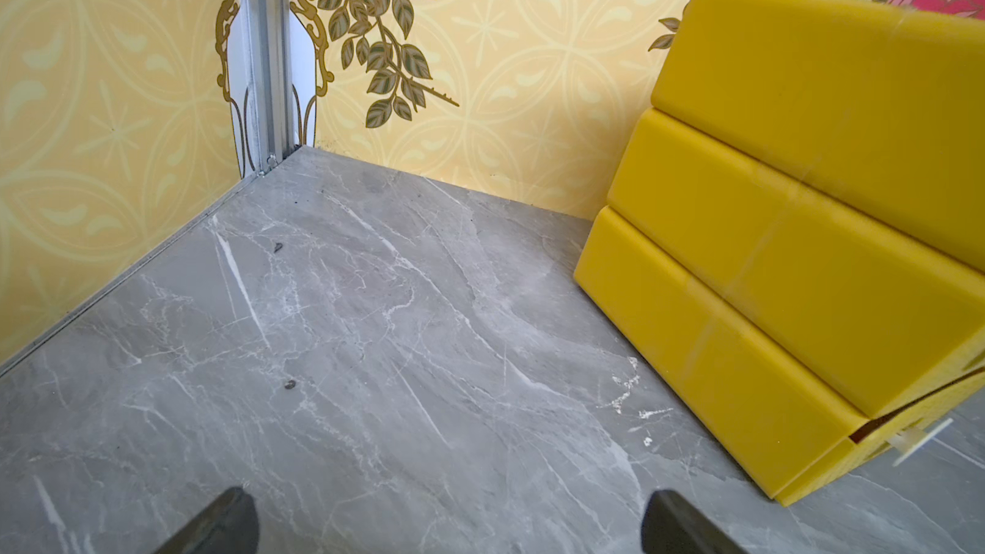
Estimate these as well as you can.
In the left-right direction, the pulled-out yellow plastic drawer near [890, 317] is displaced from the claw by 20 cm to the right.
Projected onto the approach axis, the distance from the fingertips to the pulled-out yellow plastic drawer near [890, 317] comes to 9 cm.
